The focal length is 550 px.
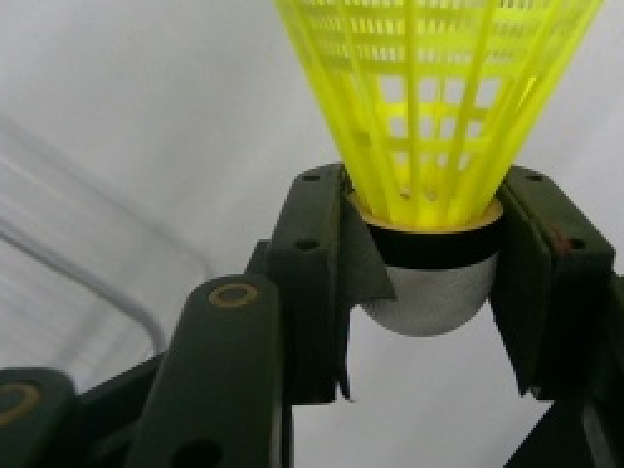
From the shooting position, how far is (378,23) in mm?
75

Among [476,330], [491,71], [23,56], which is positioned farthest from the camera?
[476,330]

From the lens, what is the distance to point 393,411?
0.672 feet

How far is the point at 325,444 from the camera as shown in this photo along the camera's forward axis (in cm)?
20.5

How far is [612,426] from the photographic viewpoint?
72 millimetres

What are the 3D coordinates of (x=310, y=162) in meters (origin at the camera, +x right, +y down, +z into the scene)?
(0.000, -0.025, 0.190)

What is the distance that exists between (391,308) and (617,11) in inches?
6.40

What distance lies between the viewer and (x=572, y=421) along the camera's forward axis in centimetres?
21.0

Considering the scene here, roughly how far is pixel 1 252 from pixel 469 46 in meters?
0.169

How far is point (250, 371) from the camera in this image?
2.50 inches

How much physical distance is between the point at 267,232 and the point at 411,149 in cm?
11.3

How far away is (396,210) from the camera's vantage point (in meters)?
0.093

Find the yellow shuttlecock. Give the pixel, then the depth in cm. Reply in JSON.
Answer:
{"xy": [436, 81], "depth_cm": 7.8}

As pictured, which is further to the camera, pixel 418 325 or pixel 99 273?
pixel 99 273

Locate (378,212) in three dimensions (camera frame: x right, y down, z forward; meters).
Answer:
(0.012, -0.004, 0.096)

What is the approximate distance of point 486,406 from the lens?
0.678 feet

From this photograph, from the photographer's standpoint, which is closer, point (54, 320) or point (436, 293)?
point (436, 293)

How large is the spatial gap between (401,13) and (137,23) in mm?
132
